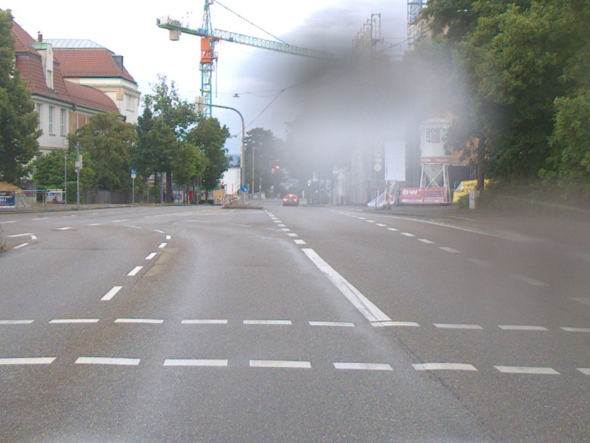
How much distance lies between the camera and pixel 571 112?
34633 mm

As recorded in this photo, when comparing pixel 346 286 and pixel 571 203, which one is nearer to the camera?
pixel 346 286

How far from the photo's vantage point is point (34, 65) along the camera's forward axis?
78.2 meters

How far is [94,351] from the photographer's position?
7.88 m

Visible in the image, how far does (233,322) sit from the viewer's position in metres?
9.78

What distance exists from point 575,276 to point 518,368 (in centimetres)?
881

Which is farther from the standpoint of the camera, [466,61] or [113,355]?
[466,61]

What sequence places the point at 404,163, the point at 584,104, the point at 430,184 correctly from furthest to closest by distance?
the point at 430,184 → the point at 404,163 → the point at 584,104

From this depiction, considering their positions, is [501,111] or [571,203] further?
[501,111]

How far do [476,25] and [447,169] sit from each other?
97.3 feet

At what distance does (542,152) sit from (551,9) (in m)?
7.17

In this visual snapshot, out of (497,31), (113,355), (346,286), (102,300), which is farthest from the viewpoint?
(497,31)

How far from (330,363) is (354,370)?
0.28 metres

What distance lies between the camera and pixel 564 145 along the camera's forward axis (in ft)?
124

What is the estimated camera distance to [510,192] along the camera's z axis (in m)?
46.4

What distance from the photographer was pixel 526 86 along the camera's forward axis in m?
39.0

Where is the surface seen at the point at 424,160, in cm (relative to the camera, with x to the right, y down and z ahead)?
(1026, -463, 7153)

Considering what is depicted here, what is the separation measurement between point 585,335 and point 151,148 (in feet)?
228

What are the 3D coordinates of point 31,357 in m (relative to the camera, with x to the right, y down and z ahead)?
(-2.22, 1.09, 7.58)

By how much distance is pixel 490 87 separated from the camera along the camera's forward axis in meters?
38.3

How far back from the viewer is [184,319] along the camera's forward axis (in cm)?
983

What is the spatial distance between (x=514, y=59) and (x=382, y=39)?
36.8 m

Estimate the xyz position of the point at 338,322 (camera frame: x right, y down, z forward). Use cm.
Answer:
(47, 104, 991)
